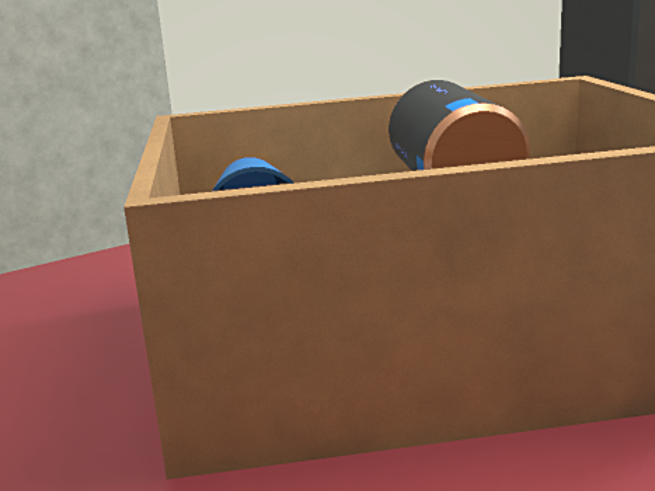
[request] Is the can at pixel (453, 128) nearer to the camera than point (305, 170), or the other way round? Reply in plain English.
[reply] The can at pixel (453, 128) is closest.
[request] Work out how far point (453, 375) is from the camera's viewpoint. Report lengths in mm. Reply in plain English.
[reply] Approximately 446 millimeters.
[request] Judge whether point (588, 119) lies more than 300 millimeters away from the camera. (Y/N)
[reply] Y
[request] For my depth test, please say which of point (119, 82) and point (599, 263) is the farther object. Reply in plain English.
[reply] Point (119, 82) is the more distant one.
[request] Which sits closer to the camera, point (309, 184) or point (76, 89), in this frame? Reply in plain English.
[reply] Pretty sure it's point (309, 184).
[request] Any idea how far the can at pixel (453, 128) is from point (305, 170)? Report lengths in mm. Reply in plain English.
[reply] Estimated: 187 millimeters.
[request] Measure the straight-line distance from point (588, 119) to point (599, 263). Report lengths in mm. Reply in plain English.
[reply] Close to 254 millimeters.
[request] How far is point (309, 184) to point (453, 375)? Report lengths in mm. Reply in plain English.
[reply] Looks like 146 millimeters.
